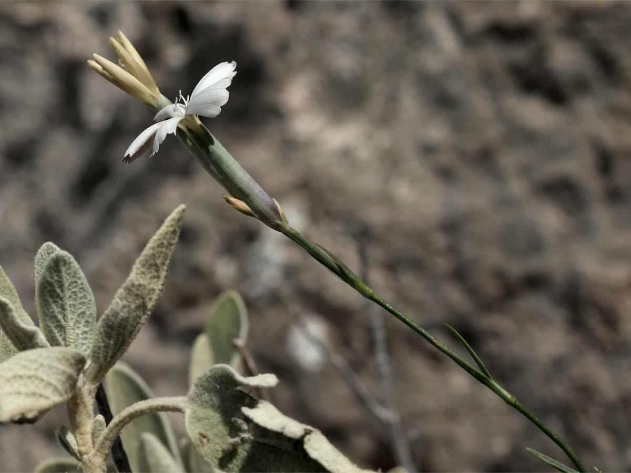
(1) Whats the length of the white flower
Solution: 22mm
(2) What's the distance between the white flower at (189, 106) and the white petal at (215, 76)?
Solution: 8mm
